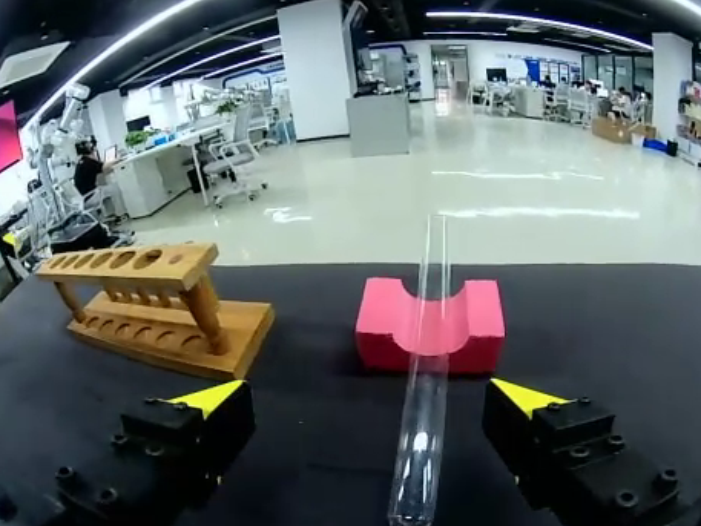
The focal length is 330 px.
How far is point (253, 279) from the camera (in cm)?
28.4
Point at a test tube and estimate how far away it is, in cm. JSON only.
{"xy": [422, 419], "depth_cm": 15.4}
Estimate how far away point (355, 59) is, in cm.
434.7
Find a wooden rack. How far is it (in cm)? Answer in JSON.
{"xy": [157, 313], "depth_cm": 23.1}
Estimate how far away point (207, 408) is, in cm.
7.9
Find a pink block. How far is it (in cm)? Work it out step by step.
Position in the image: (470, 336)
Edge pixels: (356, 324), (503, 328)
Apparent span = √((503 - 356)² + (328 - 324)²) = 147 px
Actual span ≈ 7.9 cm
Depth = focal length · actual span / apparent span = 330 · 7.9 / 147 = 17.7 cm
